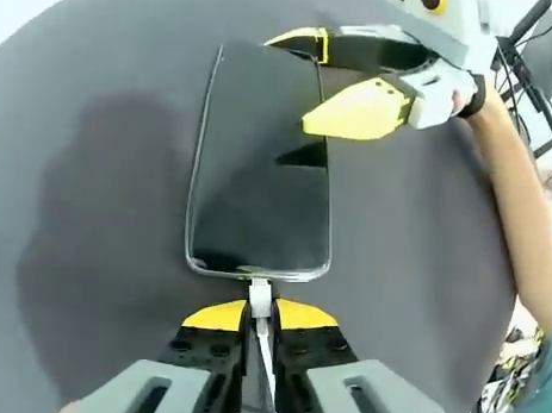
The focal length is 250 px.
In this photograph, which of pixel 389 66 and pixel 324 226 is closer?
pixel 324 226

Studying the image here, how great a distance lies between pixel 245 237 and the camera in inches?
5.04

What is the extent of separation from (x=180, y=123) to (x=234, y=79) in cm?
4.9

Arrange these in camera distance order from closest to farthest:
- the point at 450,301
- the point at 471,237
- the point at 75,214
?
the point at 75,214 < the point at 450,301 < the point at 471,237

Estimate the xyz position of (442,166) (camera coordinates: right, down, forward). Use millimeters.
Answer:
(157, -35, 197)

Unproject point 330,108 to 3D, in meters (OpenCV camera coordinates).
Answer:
(0.028, -0.047, 0.116)

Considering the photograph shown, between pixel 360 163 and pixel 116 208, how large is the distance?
0.157 metres

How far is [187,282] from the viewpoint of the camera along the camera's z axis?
11.8 centimetres

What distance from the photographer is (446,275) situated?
163 millimetres

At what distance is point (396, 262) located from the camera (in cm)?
15.3

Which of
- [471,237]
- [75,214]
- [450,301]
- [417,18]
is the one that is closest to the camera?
[75,214]

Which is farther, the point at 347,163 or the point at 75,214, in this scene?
the point at 347,163

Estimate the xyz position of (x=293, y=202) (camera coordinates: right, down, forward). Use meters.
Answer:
(0.010, -0.002, 0.139)

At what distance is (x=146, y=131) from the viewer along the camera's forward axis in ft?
0.437

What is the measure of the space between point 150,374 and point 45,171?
14.0 cm

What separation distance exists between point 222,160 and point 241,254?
0.052 metres

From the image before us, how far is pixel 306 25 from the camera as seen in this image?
8.11 inches

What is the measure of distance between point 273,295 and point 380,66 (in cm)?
19.3

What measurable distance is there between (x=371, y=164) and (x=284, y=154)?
0.068 m

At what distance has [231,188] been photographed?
0.133 m

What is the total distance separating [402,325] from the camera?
0.142 meters

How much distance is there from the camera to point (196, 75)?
0.154m
